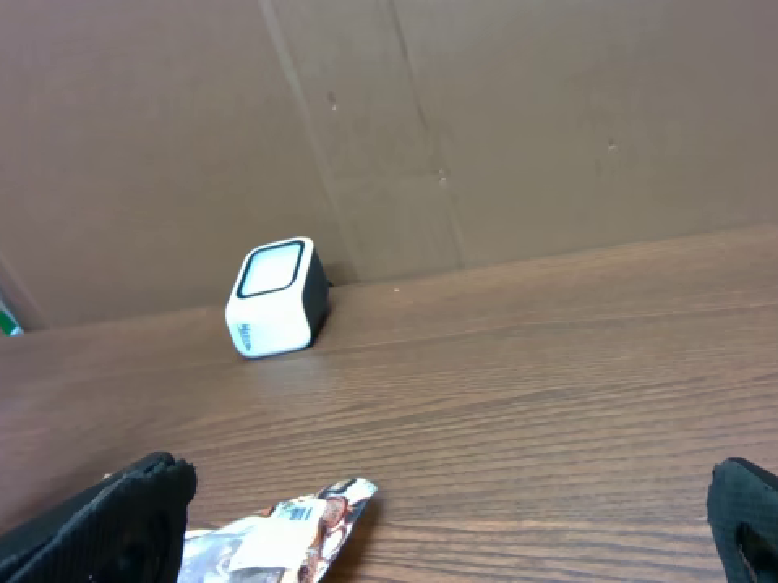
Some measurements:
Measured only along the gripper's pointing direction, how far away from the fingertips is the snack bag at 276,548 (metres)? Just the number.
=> 0.129
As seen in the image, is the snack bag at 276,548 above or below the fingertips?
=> below
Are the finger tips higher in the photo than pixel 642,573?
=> yes
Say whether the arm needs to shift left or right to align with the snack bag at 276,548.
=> left
